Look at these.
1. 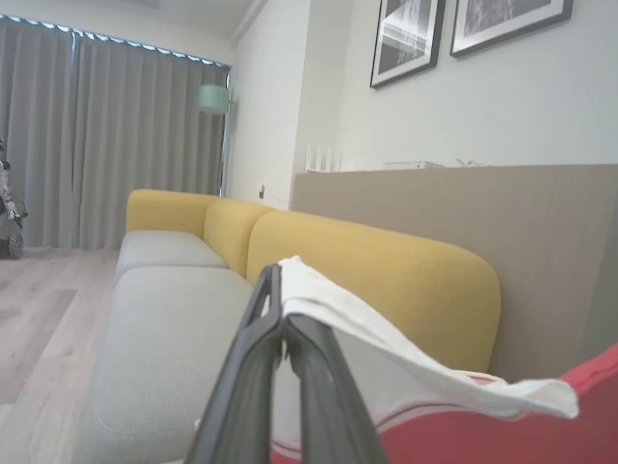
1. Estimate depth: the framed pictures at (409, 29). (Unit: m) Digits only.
1.54
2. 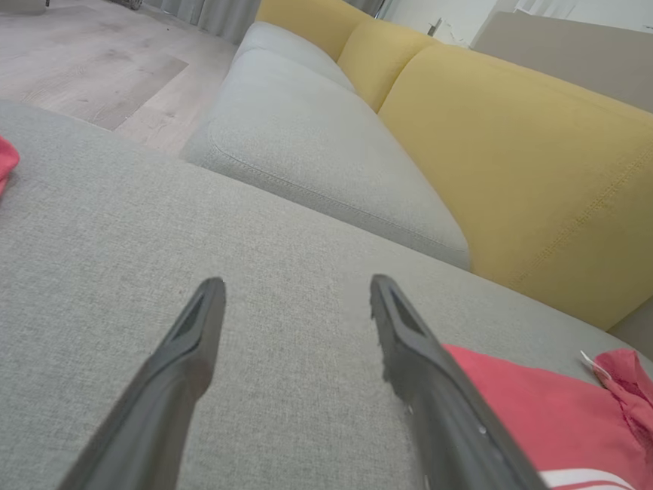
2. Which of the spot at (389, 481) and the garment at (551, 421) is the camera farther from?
garment at (551, 421)
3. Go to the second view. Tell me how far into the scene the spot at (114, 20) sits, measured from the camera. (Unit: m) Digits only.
2.09
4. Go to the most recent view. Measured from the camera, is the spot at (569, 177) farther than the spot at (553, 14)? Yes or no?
No.
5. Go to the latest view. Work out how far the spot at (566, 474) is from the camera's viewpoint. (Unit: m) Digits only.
0.23
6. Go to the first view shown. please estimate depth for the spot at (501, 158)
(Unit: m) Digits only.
1.15
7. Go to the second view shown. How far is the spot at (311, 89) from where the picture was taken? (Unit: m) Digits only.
1.08
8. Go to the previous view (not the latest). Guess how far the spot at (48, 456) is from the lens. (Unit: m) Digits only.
0.77
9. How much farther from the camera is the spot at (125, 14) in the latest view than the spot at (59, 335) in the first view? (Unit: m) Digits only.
0.96
